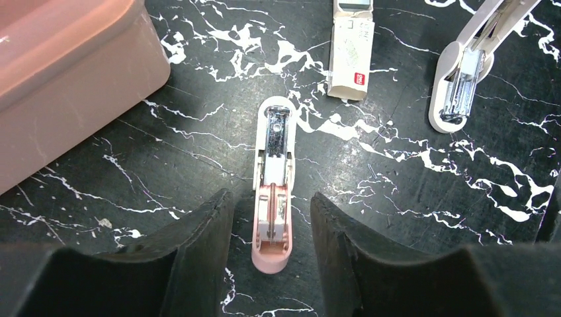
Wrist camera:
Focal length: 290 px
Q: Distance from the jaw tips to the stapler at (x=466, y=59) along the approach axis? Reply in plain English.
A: The gripper's remaining advance to be level with the stapler at (x=466, y=59) is 4.3 in.
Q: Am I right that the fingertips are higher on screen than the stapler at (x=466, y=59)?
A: No.
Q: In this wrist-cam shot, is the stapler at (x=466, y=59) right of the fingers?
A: Yes
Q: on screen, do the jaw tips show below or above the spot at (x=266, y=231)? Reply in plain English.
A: The jaw tips appear above the spot at (x=266, y=231) in the photo.
